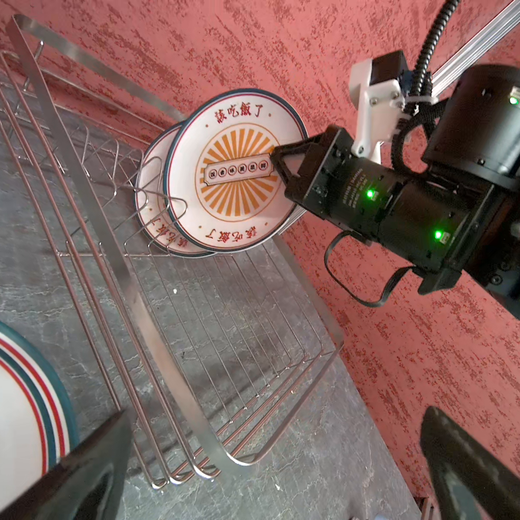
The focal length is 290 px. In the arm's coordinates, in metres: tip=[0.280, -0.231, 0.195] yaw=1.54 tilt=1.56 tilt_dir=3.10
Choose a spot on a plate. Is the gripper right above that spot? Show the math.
Plate: pixel (220, 174)
Spot straight below the gripper: below the image
Error right in the image ≈ -0.049 m
Error up in the image ≈ 0.294 m
Image right, in the arm's axes = (cos(yaw), sin(yaw)) = (cos(1.54), sin(1.54)) = (0.031, 1.000)
Image up, in the arm's axes = (-sin(yaw), cos(yaw)) = (-1.000, 0.031)
Move = error right × image right + error up × image up = -0.049 × (0.031, 1.000) + 0.294 × (-1.000, 0.031) = (-0.296, -0.040) m
Target = tip + move = (0.280, -0.231) + (-0.296, -0.040) = (-0.016, -0.271) m
Distance to move = √((-0.296)² + (-0.040)²) = 0.299 m
Lined up (within 0.02 m)? 0.299 ≥ 0.02, so no
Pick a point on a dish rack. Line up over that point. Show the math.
Dish rack: pixel (212, 340)
Spot straight below the gripper: below the image
Error right in the image ≈ 0.078 m
Error up in the image ≈ 0.236 m
Image right, in the arm's axes = (cos(yaw), sin(yaw)) = (cos(1.54), sin(1.54)) = (0.031, 1.000)
Image up, in the arm's axes = (-sin(yaw), cos(yaw)) = (-1.000, 0.031)
Move = error right × image right + error up × image up = 0.078 × (0.031, 1.000) + 0.236 × (-1.000, 0.031) = (-0.234, 0.085) m
Target = tip + move = (0.280, -0.231) + (-0.234, 0.085) = (0.046, -0.146) m
Distance to move = √((-0.234)² + 0.085²) = 0.249 m
Lined up to begin with (within 0.02 m)? 0.249 ≥ 0.02, so no
